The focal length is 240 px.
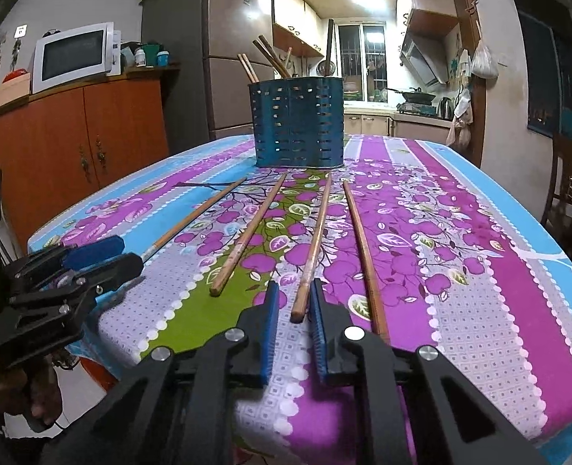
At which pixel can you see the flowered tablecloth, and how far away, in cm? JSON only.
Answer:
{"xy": [470, 270], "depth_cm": 13.1}

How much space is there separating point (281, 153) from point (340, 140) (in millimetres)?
92

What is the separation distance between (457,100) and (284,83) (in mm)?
1888

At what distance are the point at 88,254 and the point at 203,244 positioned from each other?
0.346 ft

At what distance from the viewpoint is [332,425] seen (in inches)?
2.67

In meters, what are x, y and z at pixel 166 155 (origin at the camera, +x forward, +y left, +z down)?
(1.033, 0.585, -0.375)

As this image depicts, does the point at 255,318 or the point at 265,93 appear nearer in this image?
the point at 255,318

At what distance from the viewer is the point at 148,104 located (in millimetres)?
851

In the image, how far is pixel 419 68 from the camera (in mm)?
1877

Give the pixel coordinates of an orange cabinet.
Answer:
(77,144)

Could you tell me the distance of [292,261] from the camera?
0.161 metres

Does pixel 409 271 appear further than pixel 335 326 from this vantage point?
Yes

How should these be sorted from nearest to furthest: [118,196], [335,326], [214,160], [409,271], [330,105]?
[335,326]
[409,271]
[330,105]
[118,196]
[214,160]

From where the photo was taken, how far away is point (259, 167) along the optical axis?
38.4 centimetres

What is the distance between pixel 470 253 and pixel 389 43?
12.696 ft

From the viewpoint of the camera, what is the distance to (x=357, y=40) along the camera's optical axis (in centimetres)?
263.1

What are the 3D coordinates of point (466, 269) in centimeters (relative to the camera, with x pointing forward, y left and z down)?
(13.2, -12.6, 2.6)

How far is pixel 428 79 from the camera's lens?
1.845 meters

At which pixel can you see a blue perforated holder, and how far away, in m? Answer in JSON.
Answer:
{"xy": [297, 122], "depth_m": 0.326}

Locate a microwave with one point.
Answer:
(73,55)

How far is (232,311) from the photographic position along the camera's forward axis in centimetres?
12.5
